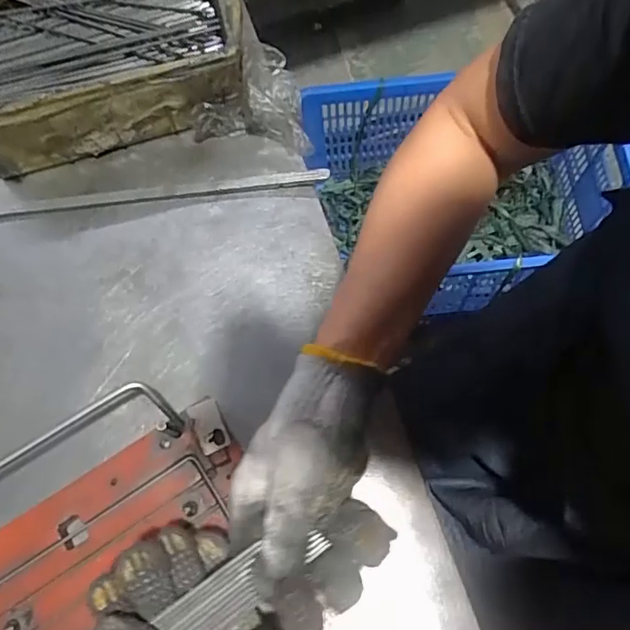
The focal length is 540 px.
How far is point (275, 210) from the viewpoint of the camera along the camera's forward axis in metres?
0.467

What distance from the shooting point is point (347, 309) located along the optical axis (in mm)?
326

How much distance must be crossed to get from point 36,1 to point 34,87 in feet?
0.337

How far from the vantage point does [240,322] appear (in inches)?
17.14

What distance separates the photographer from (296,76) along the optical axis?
4.641ft

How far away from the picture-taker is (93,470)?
1.275 ft

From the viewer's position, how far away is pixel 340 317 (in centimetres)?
32.6

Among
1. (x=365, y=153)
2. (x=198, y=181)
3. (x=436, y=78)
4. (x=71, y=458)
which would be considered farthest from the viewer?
(x=365, y=153)

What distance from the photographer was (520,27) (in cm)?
28.8

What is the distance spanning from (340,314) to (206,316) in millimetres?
152

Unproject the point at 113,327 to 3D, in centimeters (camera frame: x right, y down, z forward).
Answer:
(-16.0, 1.0, 43.7)

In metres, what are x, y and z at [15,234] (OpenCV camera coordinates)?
(-0.250, -0.067, 0.466)

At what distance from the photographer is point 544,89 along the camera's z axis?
0.278m

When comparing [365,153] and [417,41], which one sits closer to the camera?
[365,153]

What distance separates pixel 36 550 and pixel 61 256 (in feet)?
0.746

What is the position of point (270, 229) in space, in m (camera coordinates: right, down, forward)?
(-0.037, -0.073, 0.463)

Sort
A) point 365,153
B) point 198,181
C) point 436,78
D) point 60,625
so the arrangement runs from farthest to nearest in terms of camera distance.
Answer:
point 365,153 > point 436,78 > point 198,181 > point 60,625

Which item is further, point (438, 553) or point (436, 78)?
point (436, 78)

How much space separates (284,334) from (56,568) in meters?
0.224

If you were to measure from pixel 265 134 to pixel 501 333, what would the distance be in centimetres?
27.8

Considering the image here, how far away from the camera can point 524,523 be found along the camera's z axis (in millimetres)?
518

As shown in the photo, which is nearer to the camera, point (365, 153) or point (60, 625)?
point (60, 625)

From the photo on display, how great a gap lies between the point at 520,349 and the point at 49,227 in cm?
42.3
